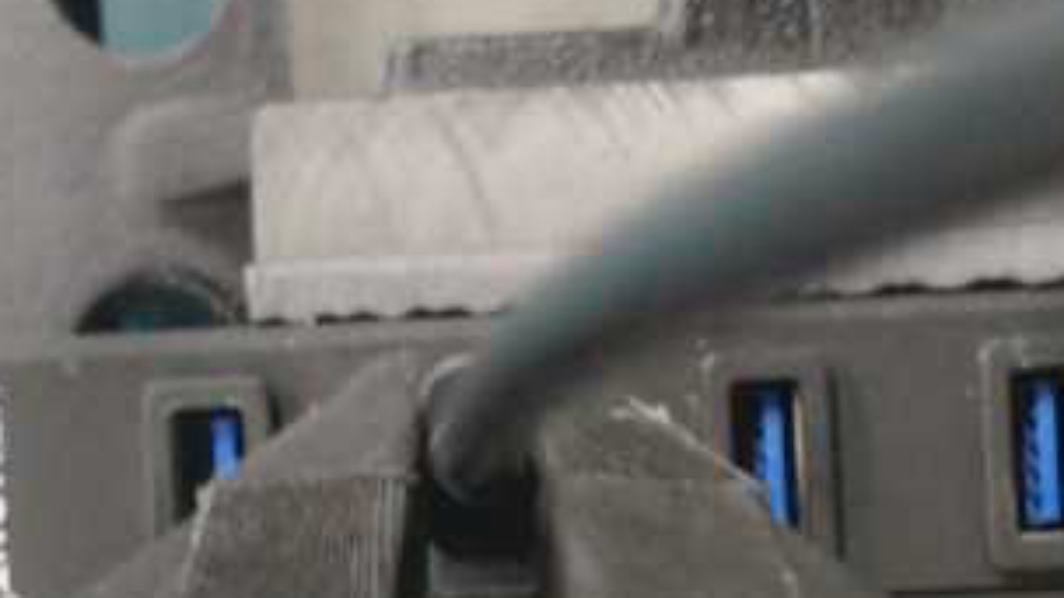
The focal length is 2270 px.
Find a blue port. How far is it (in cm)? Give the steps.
Pixel: (1044, 396)
Edge pixels: (1044, 368), (1049, 533)
Apparent size = sqrt((1049 - 1044)^2 + (533 - 368)^2) = 165 px
Physical size: about 1.2 cm
Distance from the camera = focal length * physical size / apparent size = 2270 * 1.2 / 165 = 16.5 cm
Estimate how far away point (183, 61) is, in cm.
21.6
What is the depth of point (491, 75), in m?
0.175
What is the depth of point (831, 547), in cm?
16.9
